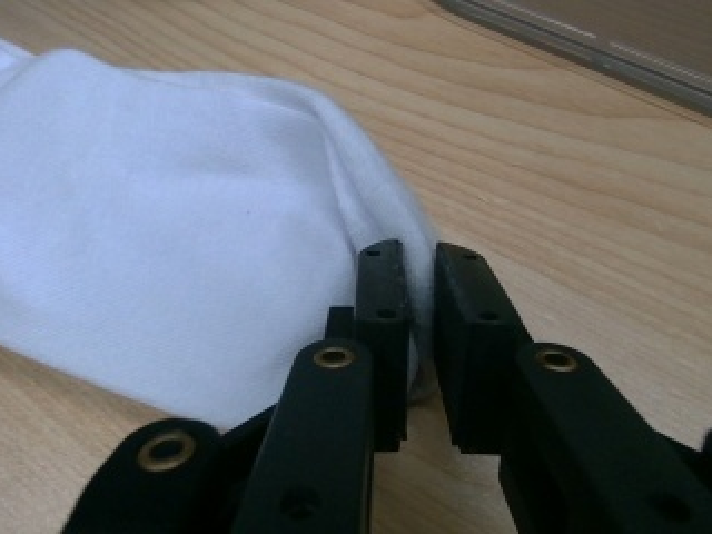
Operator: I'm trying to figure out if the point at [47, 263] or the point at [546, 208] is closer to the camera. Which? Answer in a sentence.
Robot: For the point at [47, 263] versus the point at [546, 208], closer to the camera is the point at [47, 263].
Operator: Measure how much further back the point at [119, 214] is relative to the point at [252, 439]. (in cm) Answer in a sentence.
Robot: The camera's distance to the point at [119, 214] is greater than its distance to the point at [252, 439] by 5.9 centimeters.
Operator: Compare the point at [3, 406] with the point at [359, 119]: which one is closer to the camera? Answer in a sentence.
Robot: Of the point at [359, 119] and the point at [3, 406], the one nearer the lens is the point at [3, 406].
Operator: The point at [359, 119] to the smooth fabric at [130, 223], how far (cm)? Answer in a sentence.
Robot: Between the point at [359, 119] and the smooth fabric at [130, 223], the distance is 7.2 centimeters.
